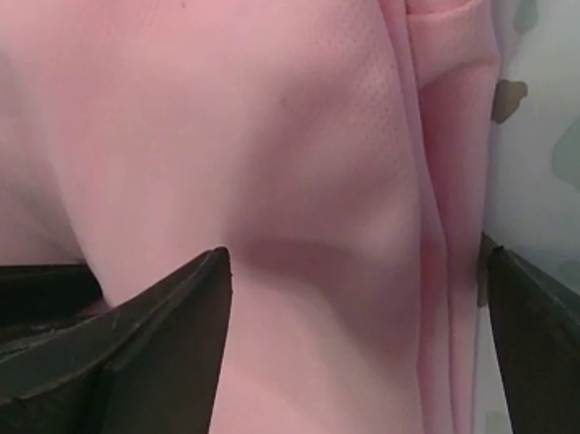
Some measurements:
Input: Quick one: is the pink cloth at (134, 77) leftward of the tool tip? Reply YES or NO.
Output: YES
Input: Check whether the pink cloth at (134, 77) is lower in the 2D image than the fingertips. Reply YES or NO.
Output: NO
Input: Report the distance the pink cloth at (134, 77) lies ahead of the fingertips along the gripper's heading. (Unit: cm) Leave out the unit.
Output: 3.7
